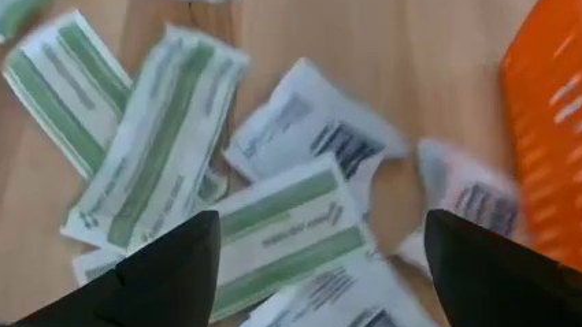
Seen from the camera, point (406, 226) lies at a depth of 16 centimeters.
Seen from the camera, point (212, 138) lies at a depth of 15 centimeters.
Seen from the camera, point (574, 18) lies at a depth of 13 centimeters.
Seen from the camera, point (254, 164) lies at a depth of 15 centimeters.
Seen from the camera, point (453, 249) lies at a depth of 9 centimeters.
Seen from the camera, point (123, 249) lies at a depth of 14 centimeters.
